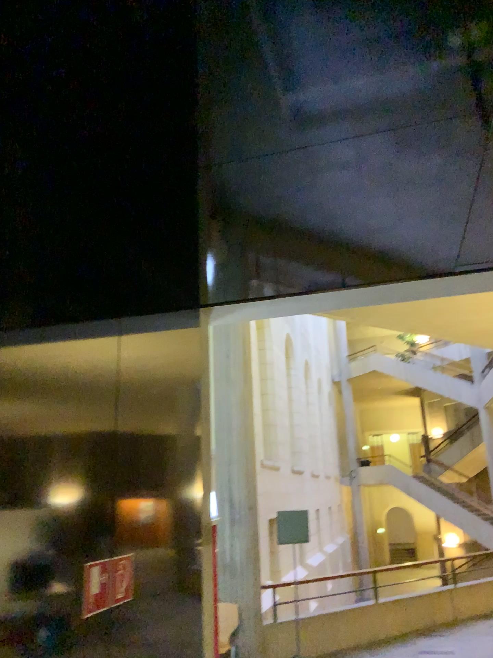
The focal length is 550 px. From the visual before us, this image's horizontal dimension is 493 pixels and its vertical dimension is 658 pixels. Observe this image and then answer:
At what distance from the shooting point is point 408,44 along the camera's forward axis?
1.25 m

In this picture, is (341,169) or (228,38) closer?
(228,38)

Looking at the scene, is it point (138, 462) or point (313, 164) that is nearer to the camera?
point (313, 164)

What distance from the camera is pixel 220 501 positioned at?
2.76m

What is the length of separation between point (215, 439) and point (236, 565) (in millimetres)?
617

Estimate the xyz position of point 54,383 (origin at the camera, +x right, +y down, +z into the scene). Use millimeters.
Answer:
(-548, 174, 1561)

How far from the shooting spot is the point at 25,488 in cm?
138

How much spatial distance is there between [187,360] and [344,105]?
4.64 feet

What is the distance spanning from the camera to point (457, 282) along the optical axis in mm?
2689

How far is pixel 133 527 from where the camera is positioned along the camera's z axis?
6.19ft

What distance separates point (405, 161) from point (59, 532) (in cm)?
150

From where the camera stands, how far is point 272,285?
306 centimetres

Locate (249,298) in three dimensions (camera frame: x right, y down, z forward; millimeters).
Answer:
(20, -131, 2998)

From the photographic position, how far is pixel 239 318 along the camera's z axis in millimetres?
3014

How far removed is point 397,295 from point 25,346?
6.64 feet

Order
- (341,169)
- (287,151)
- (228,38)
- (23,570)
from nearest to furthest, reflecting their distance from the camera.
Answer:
(228,38) → (23,570) → (287,151) → (341,169)

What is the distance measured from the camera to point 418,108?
1.48m

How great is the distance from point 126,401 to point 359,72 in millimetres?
1302

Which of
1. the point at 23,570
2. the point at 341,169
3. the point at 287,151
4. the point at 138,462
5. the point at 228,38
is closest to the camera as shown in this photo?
the point at 228,38

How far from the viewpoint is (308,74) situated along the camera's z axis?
135 cm

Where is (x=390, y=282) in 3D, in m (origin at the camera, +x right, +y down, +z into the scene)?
(0.75, -0.20, 2.83)

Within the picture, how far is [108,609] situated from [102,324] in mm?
906
